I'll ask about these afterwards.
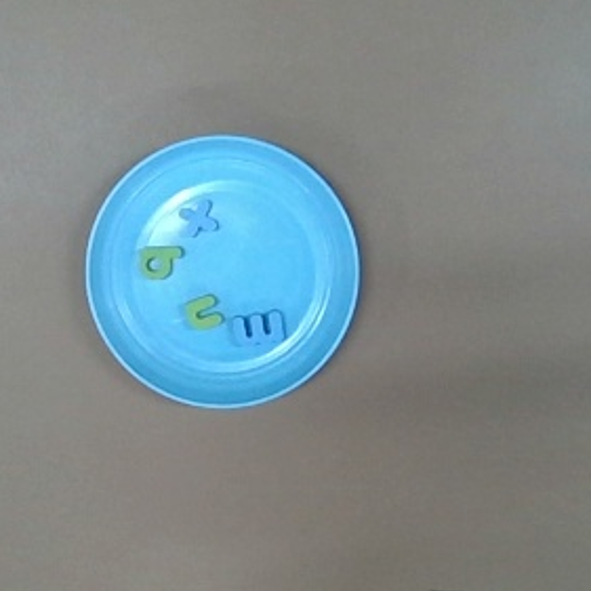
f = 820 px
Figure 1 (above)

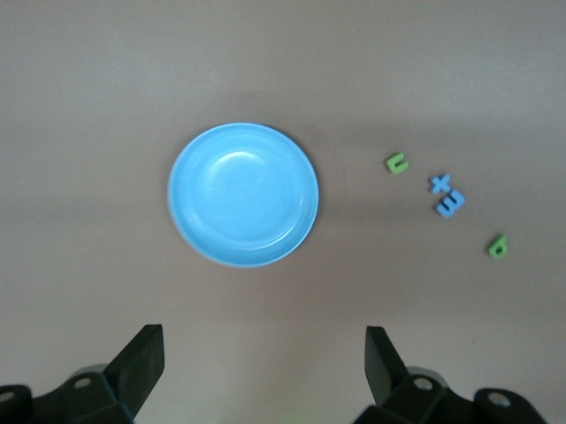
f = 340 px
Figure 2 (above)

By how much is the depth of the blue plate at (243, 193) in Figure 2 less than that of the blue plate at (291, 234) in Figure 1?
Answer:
13.1 cm
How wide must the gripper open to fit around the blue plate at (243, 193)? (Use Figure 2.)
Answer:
About 20.1 cm
